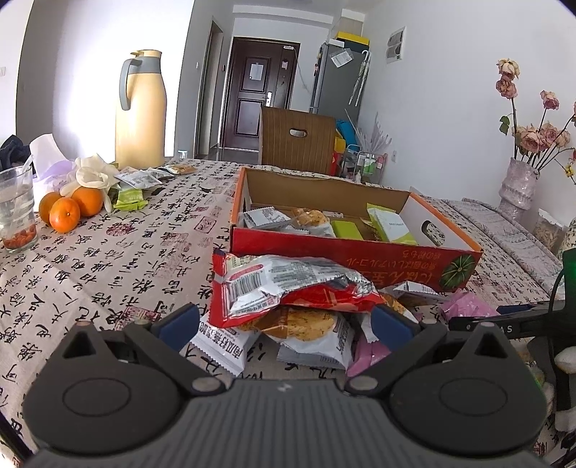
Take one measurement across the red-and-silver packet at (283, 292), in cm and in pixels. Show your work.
Actual size ≈ 13.0 cm
Edges: (213, 288), (382, 299)
Size in pixels = sqrt((382 - 213)^2 + (299 - 288)^2) = 169 px
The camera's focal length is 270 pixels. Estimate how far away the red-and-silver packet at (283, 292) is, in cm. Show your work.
Distance = focal length * actual size / size in pixels = 270 * 13.0 / 169 = 20.8 cm
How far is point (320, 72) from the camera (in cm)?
269.1
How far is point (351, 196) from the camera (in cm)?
48.5
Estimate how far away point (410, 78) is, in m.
1.65
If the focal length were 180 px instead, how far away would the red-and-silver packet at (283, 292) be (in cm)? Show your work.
Distance = focal length * actual size / size in pixels = 180 * 13.0 / 169 = 13.8 cm
